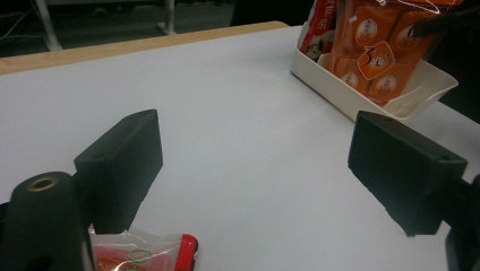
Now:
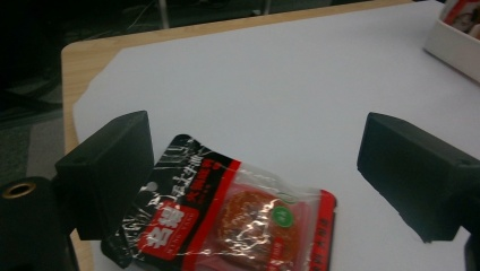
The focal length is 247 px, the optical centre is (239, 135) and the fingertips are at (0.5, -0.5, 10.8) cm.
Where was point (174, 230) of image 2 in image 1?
out of view
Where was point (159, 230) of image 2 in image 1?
out of view
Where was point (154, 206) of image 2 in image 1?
out of view
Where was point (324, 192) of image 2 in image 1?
[185, 237]
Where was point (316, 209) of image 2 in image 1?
[175, 259]
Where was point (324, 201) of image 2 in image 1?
[183, 248]
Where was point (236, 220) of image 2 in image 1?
out of view
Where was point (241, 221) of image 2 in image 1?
out of view
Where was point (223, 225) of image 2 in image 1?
out of view
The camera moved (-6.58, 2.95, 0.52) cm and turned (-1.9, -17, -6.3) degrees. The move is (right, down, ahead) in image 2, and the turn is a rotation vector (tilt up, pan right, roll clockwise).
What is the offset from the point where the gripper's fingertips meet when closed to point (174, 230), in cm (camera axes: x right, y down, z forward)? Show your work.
Match in image 1: out of view, so can't triangulate
Estimated depth ~ 17.6 cm
Right of the camera = (x - centre x) * depth / focal length = (174 - 239) * 17.6 / 247 = -4.6 cm
Down from the camera = (y - centre y) * depth / focal length = (230 - 135) * 17.6 / 247 = 6.8 cm
From the fingertips = (right, down, depth) - fingertips = (-4.6, 6.8, 17.6) - (0.5, -0.5, 10.8) = (-5.1, 7.3, 6.8) cm
If I closed now, would that point be between the fingertips? no
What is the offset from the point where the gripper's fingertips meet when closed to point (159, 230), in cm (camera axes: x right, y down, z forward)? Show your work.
Match in image 1: out of view, so can't triangulate
Estimated depth ~ 17.6 cm
Right of the camera ~ -5.8 cm
Down from the camera ~ 6.9 cm
From the fingertips = (right, down, depth) - fingertips = (-5.8, 6.9, 17.6) - (0.5, -0.5, 10.8) = (-6.3, 7.4, 6.8) cm
If I closed now, would that point be between the fingertips? no
